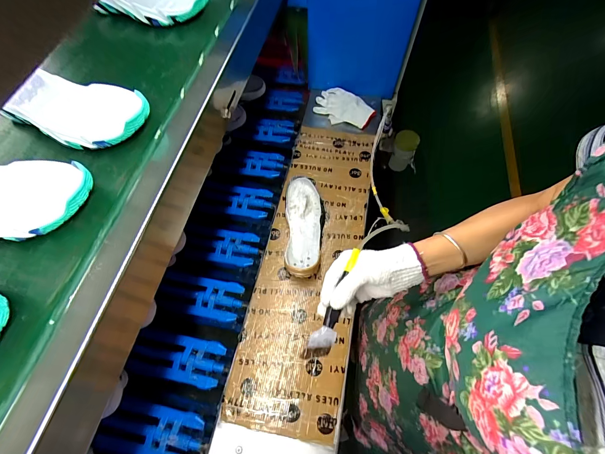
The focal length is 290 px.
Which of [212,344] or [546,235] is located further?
[212,344]

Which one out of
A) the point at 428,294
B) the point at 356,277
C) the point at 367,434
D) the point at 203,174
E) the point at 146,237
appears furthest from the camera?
the point at 203,174

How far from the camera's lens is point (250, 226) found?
1.027 meters

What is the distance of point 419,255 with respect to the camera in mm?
408

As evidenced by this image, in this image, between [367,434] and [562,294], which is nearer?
[562,294]

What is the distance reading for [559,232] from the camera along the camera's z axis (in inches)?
8.70

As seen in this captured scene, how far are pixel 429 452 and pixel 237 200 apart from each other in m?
0.692

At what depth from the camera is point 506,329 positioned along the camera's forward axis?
215 mm

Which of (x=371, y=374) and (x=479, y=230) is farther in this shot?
(x=371, y=374)

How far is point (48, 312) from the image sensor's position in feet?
0.958

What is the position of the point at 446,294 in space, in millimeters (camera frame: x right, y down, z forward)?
(215, 101, 438)

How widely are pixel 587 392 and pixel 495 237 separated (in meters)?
0.257

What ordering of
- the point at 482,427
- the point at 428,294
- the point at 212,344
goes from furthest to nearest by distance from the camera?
the point at 212,344 > the point at 428,294 > the point at 482,427

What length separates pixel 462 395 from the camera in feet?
0.787

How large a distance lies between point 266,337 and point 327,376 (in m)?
0.150

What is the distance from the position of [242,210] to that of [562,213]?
0.710m

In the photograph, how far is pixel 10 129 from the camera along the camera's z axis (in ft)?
1.324

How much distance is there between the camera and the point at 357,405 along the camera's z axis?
0.608 metres

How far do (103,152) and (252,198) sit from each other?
1.558ft

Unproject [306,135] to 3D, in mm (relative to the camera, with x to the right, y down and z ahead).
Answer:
(14, -285, 908)

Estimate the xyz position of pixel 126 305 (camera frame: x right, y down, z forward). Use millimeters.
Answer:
(-403, 180, 670)

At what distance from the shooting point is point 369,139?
2.944 feet

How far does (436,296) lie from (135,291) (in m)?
0.642
